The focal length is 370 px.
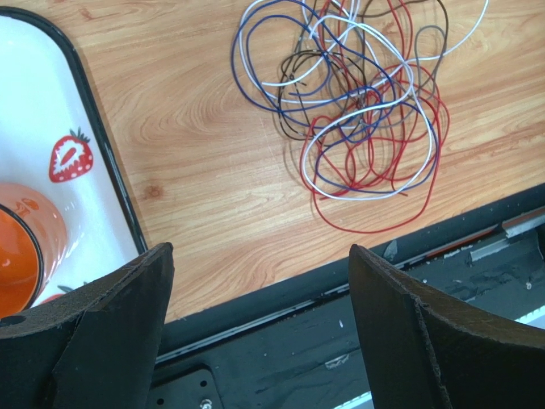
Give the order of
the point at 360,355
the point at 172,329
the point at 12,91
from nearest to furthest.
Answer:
the point at 12,91
the point at 172,329
the point at 360,355

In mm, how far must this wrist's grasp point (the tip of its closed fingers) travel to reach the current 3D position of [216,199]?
181

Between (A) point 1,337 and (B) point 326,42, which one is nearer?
(A) point 1,337

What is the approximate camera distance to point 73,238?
28.7 centimetres

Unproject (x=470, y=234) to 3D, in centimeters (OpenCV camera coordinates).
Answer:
(22.6, 3.5, 42.5)

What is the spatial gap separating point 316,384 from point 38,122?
346 mm

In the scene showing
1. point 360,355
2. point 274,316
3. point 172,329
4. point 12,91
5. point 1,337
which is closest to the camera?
point 1,337

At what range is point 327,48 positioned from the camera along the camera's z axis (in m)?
0.334

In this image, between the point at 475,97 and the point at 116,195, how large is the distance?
0.370m

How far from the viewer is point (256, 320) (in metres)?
0.356

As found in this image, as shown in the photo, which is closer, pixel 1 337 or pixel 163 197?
pixel 1 337

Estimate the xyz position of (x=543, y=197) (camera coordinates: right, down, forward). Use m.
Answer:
(0.327, -0.008, 0.451)

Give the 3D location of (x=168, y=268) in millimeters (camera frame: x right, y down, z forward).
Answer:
(-39, 24, 138)

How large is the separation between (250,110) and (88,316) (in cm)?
26.7

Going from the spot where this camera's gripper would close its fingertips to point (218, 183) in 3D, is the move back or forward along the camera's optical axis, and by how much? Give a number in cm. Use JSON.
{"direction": "forward", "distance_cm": 17.2}

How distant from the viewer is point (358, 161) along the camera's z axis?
1.183 ft

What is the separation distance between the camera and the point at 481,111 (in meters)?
0.398

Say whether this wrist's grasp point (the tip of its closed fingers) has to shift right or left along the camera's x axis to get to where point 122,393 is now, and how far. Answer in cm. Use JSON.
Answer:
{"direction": "left", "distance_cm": 3.4}

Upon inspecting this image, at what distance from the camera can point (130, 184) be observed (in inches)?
11.75

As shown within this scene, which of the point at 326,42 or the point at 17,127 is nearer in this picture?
the point at 17,127

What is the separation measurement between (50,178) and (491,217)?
45.2 centimetres

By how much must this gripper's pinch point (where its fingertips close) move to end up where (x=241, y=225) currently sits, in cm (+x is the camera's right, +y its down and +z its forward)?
(-2.3, -0.1, 18.4)

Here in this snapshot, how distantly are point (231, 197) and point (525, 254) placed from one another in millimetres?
367

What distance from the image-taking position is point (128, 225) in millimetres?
294

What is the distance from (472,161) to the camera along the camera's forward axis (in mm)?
405

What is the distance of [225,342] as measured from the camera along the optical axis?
13.62 inches

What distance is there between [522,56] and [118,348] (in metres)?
0.483
